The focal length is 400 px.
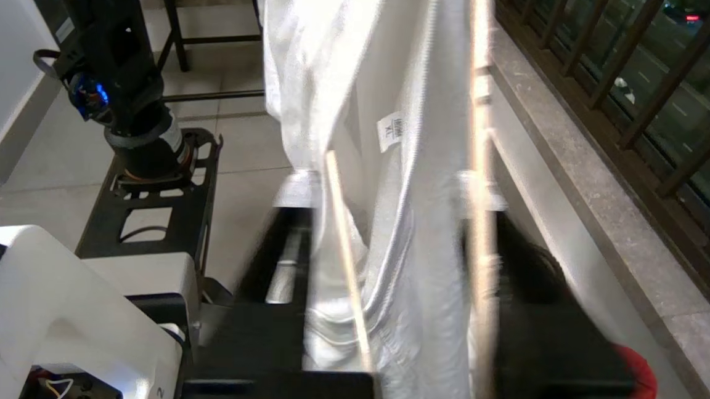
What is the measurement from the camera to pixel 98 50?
403 millimetres

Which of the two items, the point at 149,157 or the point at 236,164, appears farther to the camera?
the point at 236,164

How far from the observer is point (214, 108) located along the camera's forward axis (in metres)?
1.44

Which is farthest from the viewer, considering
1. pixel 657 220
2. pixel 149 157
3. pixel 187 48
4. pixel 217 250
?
pixel 187 48

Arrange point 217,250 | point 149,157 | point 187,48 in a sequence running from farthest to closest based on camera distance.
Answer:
point 187,48, point 217,250, point 149,157

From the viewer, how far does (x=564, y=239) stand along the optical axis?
846 mm

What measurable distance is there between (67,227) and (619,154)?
1.44m

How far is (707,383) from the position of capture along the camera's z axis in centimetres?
55.5

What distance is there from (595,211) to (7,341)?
861 mm

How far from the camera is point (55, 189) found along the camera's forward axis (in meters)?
1.25

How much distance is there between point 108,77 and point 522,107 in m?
0.84

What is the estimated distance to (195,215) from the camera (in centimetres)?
52.7

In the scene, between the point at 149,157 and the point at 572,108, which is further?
the point at 572,108

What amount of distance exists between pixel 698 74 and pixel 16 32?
191.1 cm

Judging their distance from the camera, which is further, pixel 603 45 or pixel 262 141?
pixel 262 141

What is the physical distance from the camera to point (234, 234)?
107.0cm

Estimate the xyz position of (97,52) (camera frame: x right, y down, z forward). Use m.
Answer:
(-0.264, -0.151, 0.403)

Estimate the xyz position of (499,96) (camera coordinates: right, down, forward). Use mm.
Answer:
(388, -277, 1063)

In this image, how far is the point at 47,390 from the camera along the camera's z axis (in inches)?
16.01

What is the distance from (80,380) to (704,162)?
96.0 centimetres

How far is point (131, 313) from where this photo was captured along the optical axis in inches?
14.30

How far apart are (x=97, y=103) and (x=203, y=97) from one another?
3.332 ft

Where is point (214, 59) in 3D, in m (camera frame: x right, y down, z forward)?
(-0.577, -0.579, 1.632)
